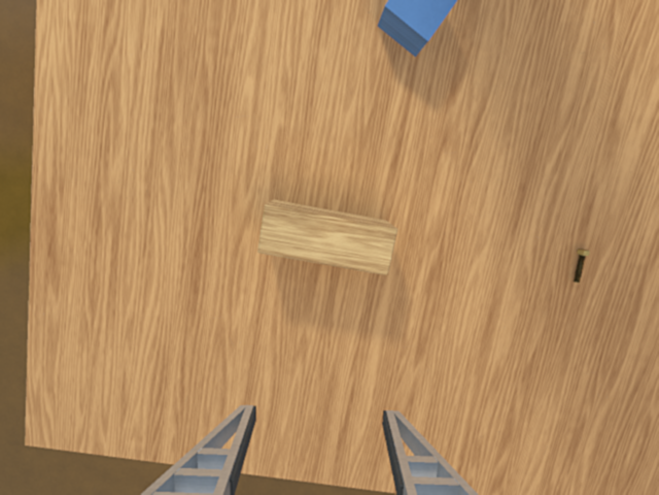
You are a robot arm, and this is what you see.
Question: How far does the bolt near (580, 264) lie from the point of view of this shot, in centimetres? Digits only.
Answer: 36.1

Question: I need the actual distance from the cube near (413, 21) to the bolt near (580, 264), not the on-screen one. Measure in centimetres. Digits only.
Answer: 25.7

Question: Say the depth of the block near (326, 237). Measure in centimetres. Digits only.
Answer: 30.0

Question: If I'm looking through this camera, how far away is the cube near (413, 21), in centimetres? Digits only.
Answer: 28.9

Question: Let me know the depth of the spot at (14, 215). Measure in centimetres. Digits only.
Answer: 118.9

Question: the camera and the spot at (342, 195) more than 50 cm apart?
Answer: No.

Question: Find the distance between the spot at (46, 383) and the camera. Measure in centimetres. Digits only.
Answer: 38.0

